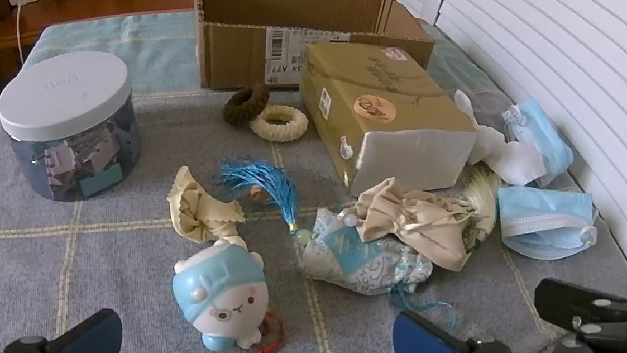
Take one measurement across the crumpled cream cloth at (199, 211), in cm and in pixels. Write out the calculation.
True size ≈ 5.5 cm
Edges: (170, 191), (246, 245)
Size in the image = √((246 − 170)² + (245 − 191)²) = 93 px
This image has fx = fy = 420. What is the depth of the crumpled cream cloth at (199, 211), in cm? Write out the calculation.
Depth = focal length × true size ÷ size in the image = 420 × 5.5 ÷ 93 = 24.8 cm
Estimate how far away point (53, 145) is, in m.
0.239
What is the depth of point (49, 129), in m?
0.229
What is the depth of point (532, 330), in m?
0.223
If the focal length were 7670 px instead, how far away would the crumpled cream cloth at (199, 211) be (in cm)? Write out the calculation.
Depth = focal length × true size ÷ size in the image = 7670 × 5.5 ÷ 93 = 453.6 cm
